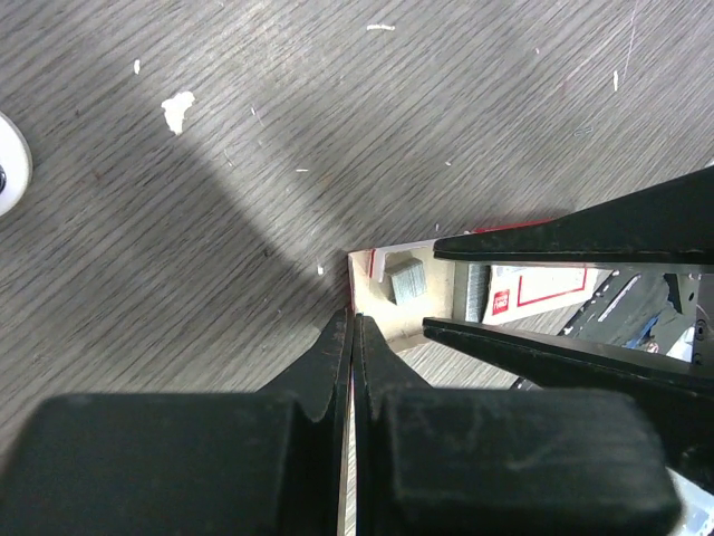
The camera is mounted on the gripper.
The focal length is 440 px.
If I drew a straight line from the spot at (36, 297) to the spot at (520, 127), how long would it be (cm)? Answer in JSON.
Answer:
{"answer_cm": 16.9}
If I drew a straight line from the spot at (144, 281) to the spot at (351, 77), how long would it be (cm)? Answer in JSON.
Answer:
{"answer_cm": 8.4}
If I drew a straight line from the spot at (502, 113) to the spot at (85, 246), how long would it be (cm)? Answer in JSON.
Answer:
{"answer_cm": 14.5}
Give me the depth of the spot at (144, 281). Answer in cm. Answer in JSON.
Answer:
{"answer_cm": 11.9}
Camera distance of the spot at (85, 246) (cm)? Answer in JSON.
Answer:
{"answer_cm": 10.9}
